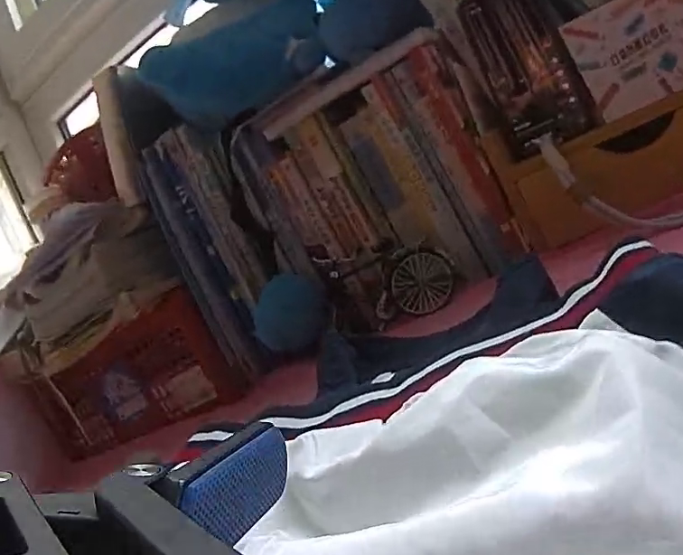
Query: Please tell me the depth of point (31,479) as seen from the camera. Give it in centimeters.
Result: 86.5cm.
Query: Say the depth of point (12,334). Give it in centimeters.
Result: 92.1cm or so.
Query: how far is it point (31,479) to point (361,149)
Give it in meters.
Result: Around 0.649m.
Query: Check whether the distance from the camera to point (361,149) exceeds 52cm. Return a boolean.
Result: true
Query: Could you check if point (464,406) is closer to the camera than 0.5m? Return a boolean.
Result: true
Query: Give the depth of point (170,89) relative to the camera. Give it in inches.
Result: It's roughly 27.6in from the lens.
